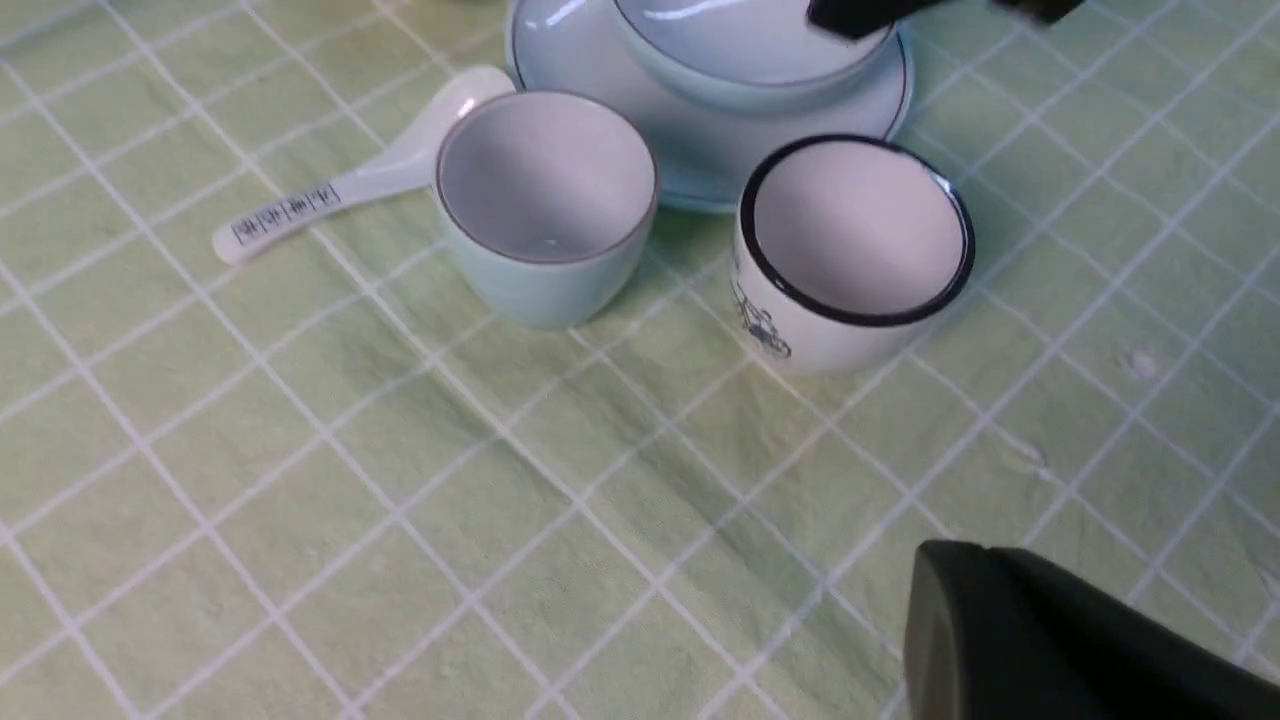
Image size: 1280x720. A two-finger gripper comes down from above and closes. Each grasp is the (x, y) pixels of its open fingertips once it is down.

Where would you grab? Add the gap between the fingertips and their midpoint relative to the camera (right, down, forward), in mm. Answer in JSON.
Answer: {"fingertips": [[417, 219], [673, 226]], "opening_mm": 90, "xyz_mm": [-34, -53, 320]}

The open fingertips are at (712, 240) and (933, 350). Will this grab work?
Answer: Yes

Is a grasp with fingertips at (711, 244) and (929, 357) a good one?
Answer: Yes

